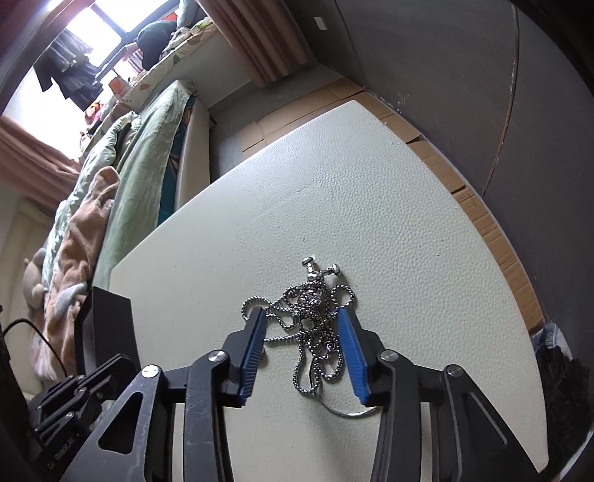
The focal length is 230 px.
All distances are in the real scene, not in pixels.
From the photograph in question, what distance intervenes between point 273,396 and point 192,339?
0.291ft

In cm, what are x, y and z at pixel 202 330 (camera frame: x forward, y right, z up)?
(17.0, -8.1, -6.3)

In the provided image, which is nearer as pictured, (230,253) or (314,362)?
(314,362)

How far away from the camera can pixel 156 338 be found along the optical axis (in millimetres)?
192

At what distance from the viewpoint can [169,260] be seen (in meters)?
0.224

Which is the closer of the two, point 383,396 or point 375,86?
point 383,396

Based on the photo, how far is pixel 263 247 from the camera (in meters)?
0.173

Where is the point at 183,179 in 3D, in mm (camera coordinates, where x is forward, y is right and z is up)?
(669, -393, 255)

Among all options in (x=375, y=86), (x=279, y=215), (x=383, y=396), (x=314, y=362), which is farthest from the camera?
(x=375, y=86)

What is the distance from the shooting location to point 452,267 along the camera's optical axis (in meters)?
0.109

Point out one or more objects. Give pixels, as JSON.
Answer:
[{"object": "tangled chain", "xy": [310, 323]}]

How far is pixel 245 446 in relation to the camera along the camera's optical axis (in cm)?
11.8

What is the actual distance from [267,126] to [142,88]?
101.7 centimetres

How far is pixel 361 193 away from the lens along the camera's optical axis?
0.502 feet

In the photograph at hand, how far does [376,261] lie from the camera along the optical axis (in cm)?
13.2

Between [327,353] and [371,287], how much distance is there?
47mm

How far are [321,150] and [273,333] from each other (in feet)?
0.501

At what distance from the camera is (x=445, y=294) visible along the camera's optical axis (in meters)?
0.107
